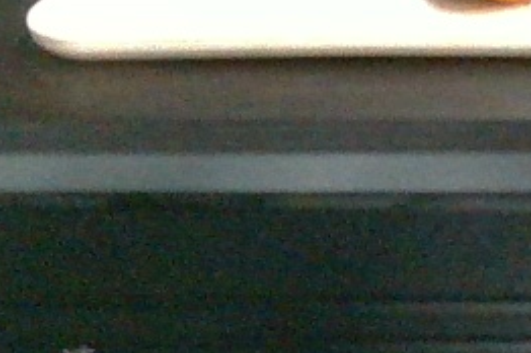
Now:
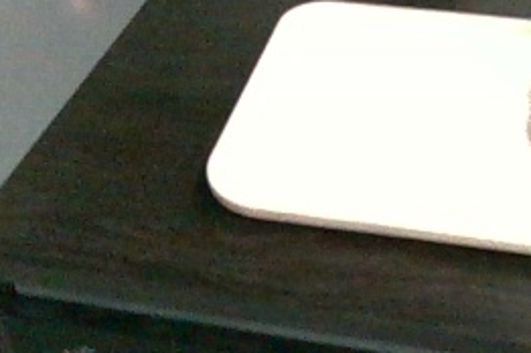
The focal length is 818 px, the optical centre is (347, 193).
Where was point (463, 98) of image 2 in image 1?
out of view
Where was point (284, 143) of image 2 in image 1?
[126, 13]
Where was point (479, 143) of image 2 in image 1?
out of view
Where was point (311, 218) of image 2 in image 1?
[154, 50]
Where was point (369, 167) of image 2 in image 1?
[224, 20]
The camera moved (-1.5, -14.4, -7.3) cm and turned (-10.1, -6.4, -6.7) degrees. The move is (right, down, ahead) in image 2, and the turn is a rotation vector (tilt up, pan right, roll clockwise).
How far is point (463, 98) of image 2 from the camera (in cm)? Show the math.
In image 1: out of view, so can't triangulate
Depth ≈ 50.8 cm
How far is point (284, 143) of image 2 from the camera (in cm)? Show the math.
In image 1: (126, 13)
Lens distortion: small
Corrected for the turn = (126, 13) rotated by (10.1, 6.4, 6.7) degrees = (243, -160)
Shift in y = -160 - 143 = -303 px
Pixels from centre = -160 - 193 = -353 px
Depth = (focal length × move down - pixels from centre × move ahead) / shift = (818 × (-14.4) - (-353) × (-7.3)) / (-303) = (-11779.2 - 2576.9) / (-303) = -14356.1 / (-303) = 47.4 cm
